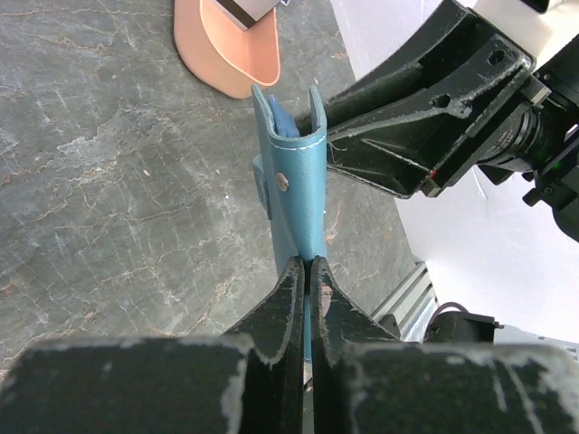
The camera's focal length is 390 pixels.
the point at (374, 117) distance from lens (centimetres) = 20
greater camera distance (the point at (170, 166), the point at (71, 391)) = point at (170, 166)
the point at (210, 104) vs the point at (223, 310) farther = point at (210, 104)
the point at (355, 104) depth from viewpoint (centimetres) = 22
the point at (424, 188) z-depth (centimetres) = 24
